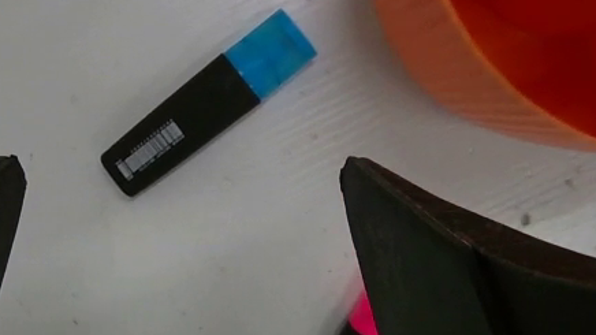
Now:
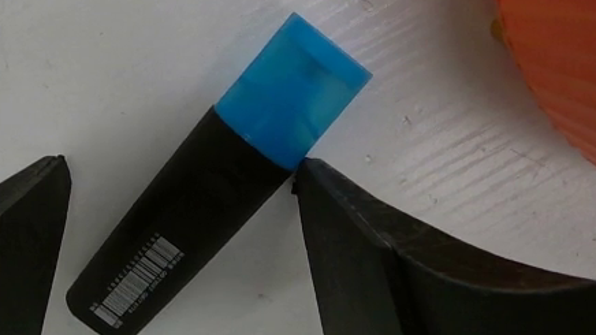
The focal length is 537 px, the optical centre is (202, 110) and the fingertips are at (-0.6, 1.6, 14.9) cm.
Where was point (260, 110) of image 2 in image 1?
[251, 59]
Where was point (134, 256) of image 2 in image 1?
[153, 132]
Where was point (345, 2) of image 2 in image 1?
out of view
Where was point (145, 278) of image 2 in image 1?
[156, 148]
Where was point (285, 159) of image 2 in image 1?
[260, 90]
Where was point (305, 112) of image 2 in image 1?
[276, 66]
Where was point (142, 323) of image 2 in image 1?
[147, 184]
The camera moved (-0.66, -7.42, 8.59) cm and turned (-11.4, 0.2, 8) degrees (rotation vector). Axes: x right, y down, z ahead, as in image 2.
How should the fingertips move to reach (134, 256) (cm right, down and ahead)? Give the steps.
Match in image 1: (153, 132)
Lens distortion: small
With the camera's turn undone = (153, 132) rotated by (11.4, -0.2, -8) degrees = (147, 32)
Disparity in y = 32 - 256 = -224 px
Pixels from centre = 32 - 110 = -78 px
Depth = (focal length * move down - pixels from centre * move ahead) / disparity = (537 * (-7.42) - (-78) * 8.59) / (-224) = (-3984.54 - (-670.02)) / (-224) = -3314.52 / (-224) = 14.8 cm
Right of the camera = (x - centre x) * depth / focal length = (134 - 202) * 14.8 / 537 = -1.9 cm
Down from the camera = (y - centre y) * depth / focal length = (256 - 110) * 14.8 / 537 = 4.0 cm
Offset = (right, down, depth) - fingertips = (-1.9, 4.0, 14.8) - (-0.6, 1.6, 14.9) = (-1.3, 2.4, -0.1) cm
Would closing now pinch that exact spot? maybe
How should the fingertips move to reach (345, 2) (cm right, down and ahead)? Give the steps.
Match in image 1: out of view, so can't triangulate
Depth ~ 14.1 cm
Right of the camera = (x - centre x) * depth / focal length = (345 - 202) * 14.1 / 537 = 3.8 cm
Down from the camera = (y - centre y) * depth / focal length = (2 - 110) * 14.1 / 537 = -2.8 cm
Offset = (right, down, depth) - fingertips = (3.8, -2.8, 14.1) - (-0.6, 1.6, 14.9) = (4.4, -4.4, -0.8) cm
Would closing now pinch that exact spot? no
